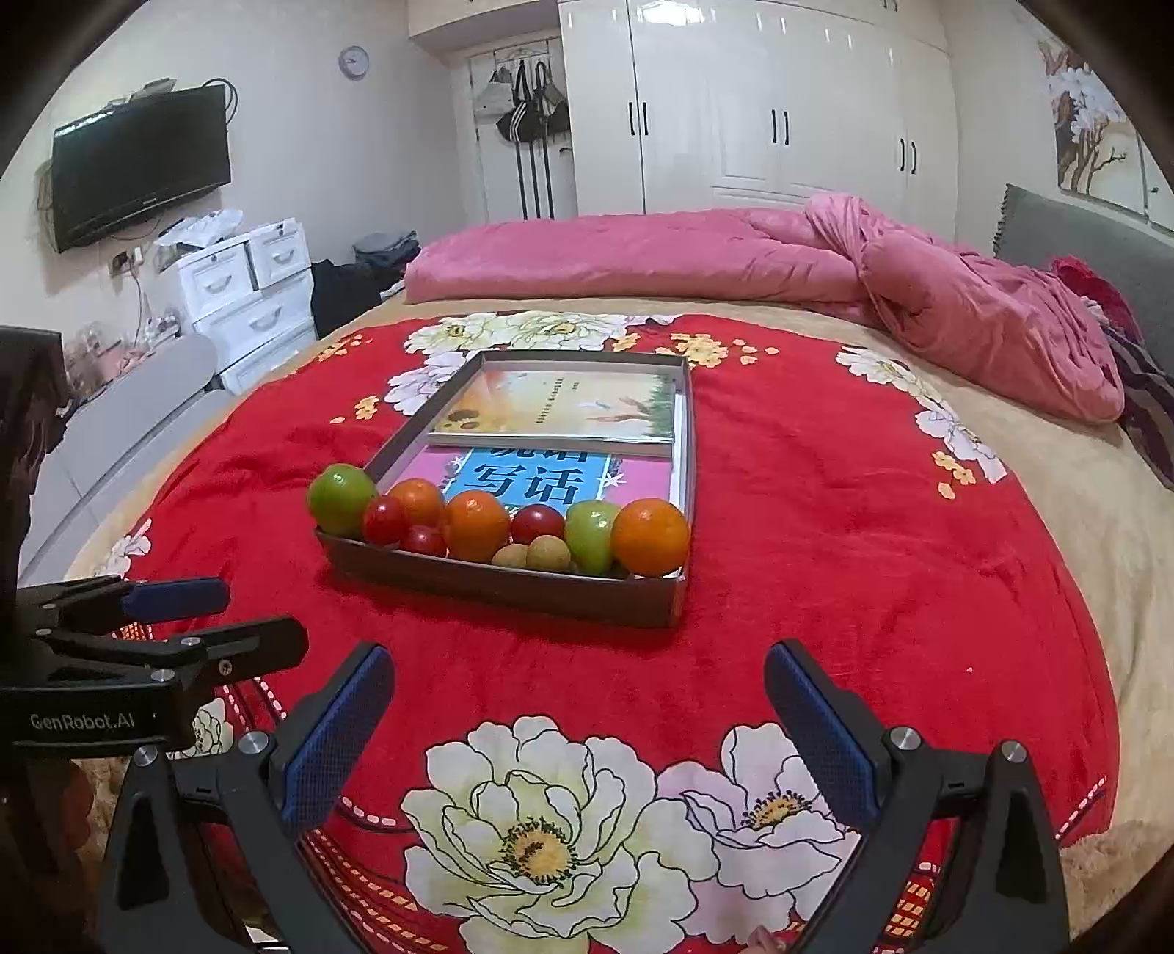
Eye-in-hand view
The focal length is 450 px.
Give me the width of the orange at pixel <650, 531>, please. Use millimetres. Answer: ~36 mm.
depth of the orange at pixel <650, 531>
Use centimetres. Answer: ~20.1 cm.
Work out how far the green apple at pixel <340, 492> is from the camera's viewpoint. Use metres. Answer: ~0.233 m.
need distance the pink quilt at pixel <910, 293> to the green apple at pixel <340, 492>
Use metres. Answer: ~0.717 m.
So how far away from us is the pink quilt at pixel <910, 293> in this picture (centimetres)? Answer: ~45.9 cm.
